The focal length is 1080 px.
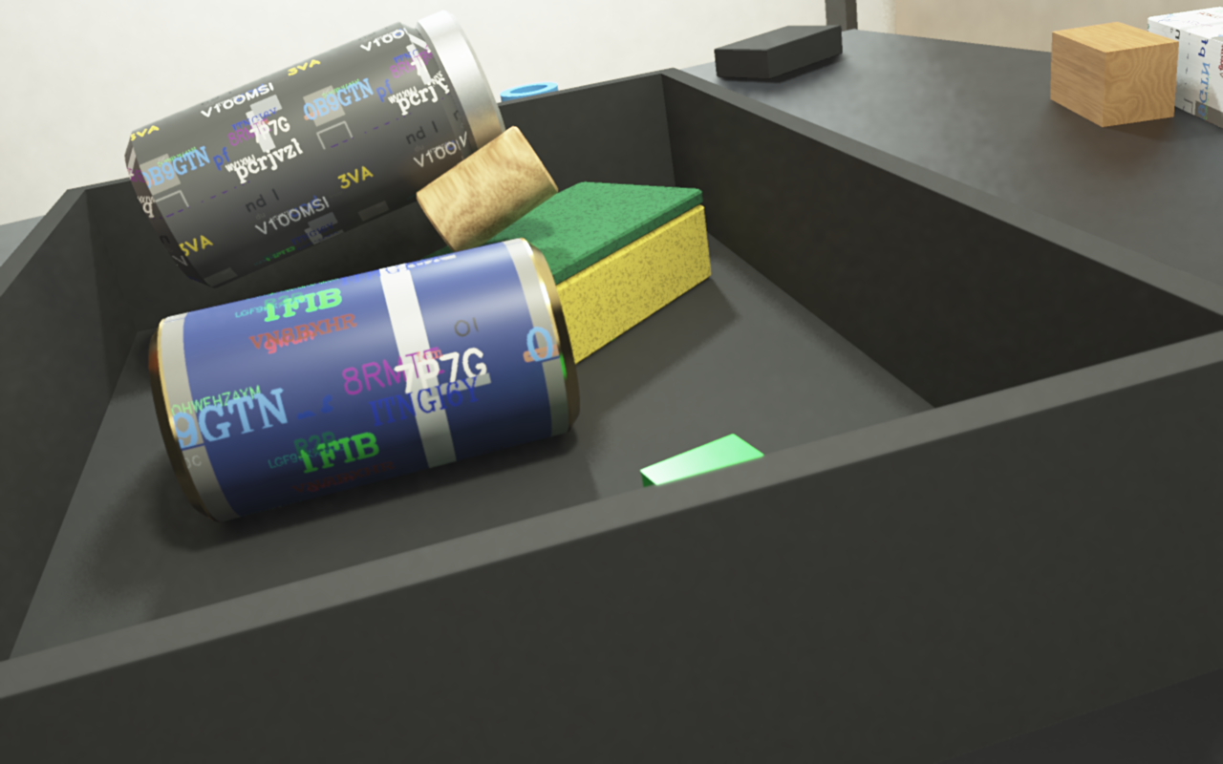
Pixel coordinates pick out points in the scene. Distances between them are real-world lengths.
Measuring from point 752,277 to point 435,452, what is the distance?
0.191 meters

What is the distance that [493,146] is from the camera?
408mm

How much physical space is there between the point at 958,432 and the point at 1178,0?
0.715 meters

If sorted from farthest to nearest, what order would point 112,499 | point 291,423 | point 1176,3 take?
1. point 1176,3
2. point 112,499
3. point 291,423

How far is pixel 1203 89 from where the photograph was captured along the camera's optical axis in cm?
58.6

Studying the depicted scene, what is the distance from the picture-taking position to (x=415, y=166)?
41.2 cm

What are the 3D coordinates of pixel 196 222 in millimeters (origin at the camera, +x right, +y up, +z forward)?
(-151, 58, 393)

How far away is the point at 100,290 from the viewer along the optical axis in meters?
0.482

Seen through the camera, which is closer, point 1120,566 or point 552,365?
point 1120,566

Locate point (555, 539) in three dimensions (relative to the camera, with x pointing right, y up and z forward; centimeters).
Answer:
(-0.9, -2.6, 17.7)

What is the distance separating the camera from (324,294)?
1.080ft

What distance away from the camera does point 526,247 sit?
341mm

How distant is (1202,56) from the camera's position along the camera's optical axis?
0.583 meters

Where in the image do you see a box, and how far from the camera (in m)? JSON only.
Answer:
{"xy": [778, 52], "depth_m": 0.869}

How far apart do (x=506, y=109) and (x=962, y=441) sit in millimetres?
390

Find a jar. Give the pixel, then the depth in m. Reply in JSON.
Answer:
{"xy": [311, 148], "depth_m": 0.396}

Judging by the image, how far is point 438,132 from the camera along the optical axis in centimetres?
40.7

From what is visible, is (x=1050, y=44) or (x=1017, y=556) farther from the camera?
(x=1050, y=44)

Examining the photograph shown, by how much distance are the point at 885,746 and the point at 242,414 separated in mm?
198
